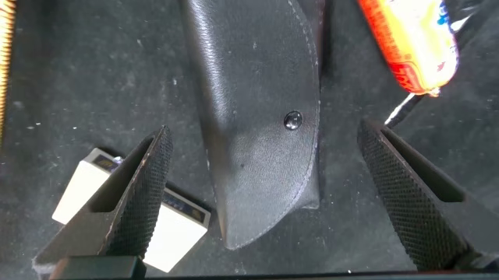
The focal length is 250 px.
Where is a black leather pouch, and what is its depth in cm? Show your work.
Position in the image: (253, 117)
Endpoints: (201, 124), (318, 124)
Size in the image = 318 - 201 = 117 px
True size ≈ 5.9 cm
Depth = focal length · true size / size in the image = 250 · 5.9 / 117 = 12.6 cm
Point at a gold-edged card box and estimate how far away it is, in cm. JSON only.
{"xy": [76, 194], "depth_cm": 17.2}
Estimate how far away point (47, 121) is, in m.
0.166
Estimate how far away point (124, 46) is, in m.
0.142
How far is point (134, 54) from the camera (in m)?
0.143
